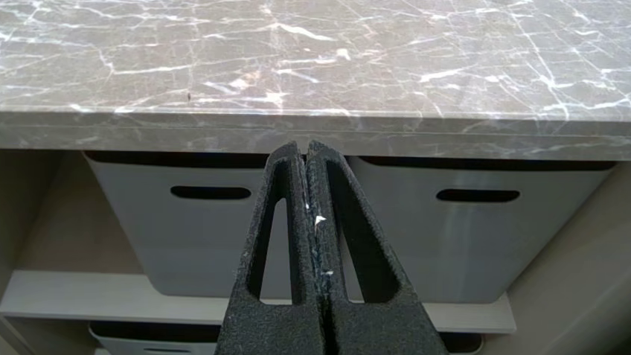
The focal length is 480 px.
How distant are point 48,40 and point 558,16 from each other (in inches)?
15.77

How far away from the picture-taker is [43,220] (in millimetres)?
731

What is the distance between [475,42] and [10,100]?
333mm

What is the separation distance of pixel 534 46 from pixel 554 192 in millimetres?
176

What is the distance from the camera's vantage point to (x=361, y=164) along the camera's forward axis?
1.494 ft

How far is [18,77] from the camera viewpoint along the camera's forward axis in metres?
0.32

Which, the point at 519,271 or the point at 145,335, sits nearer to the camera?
the point at 519,271

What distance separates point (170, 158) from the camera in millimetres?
438

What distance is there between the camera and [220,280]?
632mm

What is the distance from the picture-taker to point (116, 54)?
0.34m

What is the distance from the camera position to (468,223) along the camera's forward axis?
0.53m

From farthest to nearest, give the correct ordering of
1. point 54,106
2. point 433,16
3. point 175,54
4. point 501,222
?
point 501,222 > point 433,16 > point 175,54 > point 54,106

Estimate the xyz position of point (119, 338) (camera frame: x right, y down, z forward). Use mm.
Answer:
(-310, 255, 728)

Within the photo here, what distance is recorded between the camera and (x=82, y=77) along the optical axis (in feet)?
1.05

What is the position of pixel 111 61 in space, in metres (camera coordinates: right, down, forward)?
(-0.148, -0.084, 0.333)

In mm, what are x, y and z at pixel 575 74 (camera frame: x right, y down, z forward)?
(178, -72, 351)

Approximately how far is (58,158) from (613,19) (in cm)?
80.0

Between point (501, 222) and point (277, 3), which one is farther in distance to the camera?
point (501, 222)

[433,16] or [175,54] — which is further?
[433,16]

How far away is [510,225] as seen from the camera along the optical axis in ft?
1.77

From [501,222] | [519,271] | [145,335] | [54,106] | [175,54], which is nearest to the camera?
[54,106]

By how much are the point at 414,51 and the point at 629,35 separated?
0.17 m

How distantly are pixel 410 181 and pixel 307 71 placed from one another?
18.0cm
